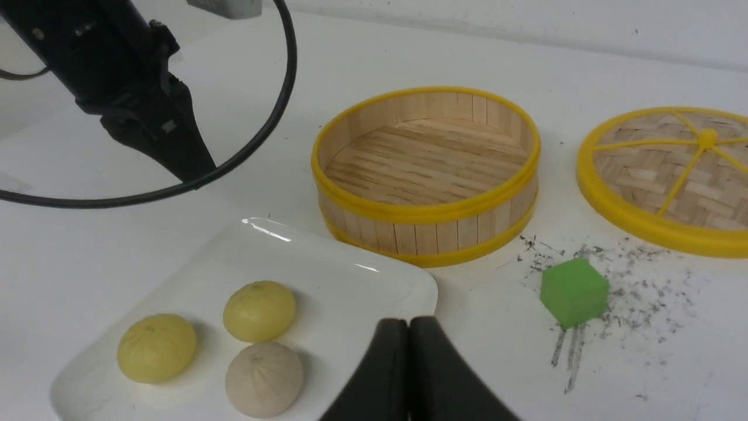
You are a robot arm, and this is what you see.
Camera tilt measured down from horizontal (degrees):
38
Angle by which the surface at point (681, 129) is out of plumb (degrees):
82
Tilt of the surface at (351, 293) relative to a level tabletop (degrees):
3
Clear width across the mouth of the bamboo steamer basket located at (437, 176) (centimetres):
20.6
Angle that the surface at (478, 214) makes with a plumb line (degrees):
3
